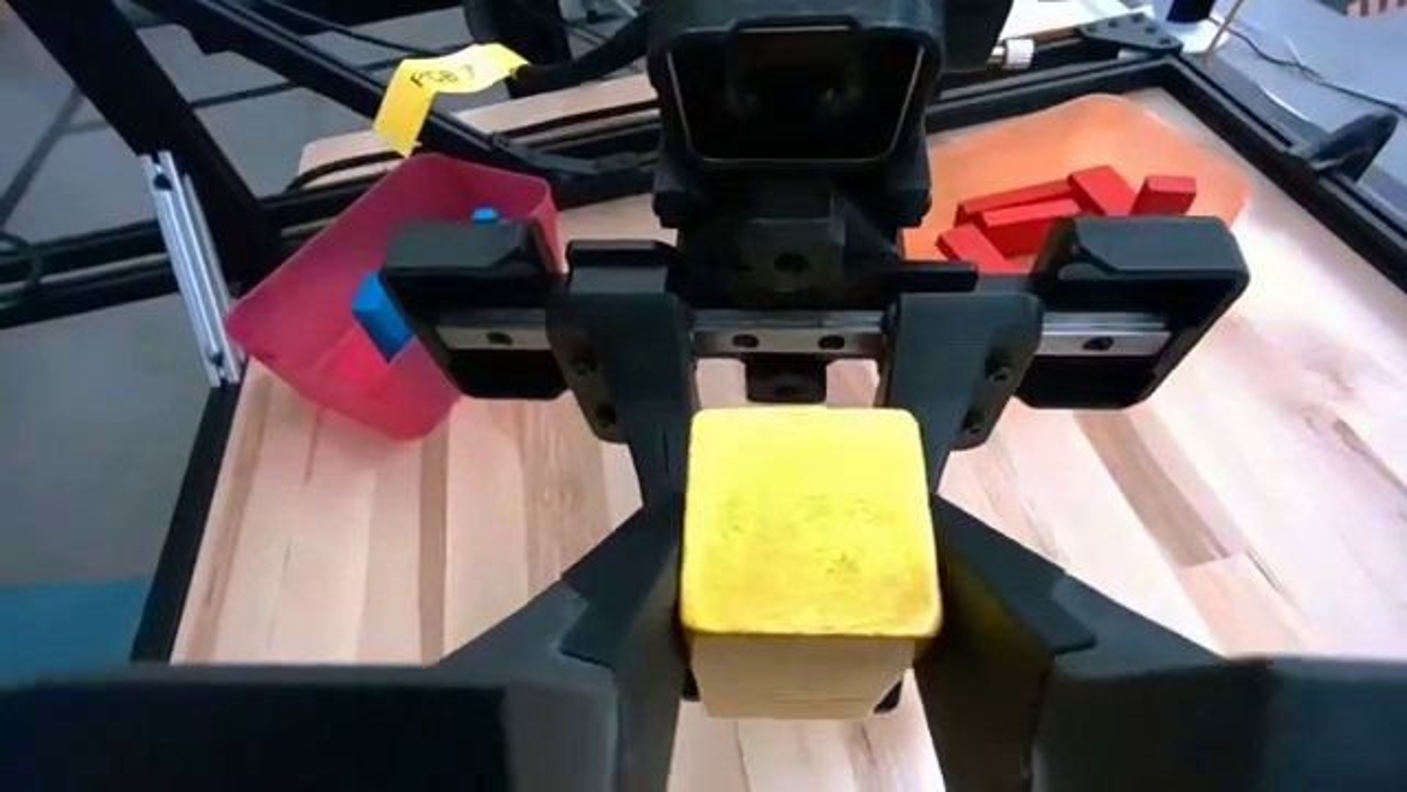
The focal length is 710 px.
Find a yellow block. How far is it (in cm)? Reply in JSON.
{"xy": [807, 575], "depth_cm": 8.4}
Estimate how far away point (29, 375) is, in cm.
164.7
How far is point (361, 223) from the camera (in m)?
0.474
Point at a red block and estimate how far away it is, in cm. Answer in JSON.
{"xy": [1170, 190], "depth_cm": 39.6}
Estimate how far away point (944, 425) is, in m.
0.148
